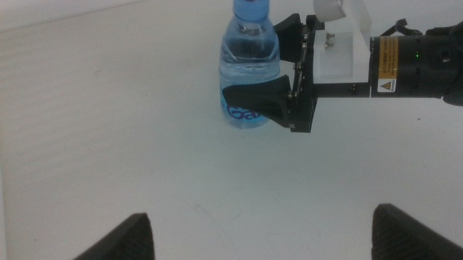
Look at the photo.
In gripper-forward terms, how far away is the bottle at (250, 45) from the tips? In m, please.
about 0.242 m
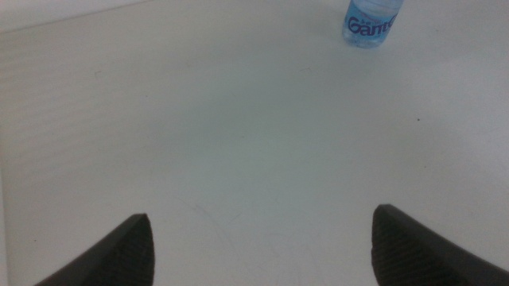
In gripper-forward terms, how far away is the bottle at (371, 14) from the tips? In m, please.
about 0.384 m
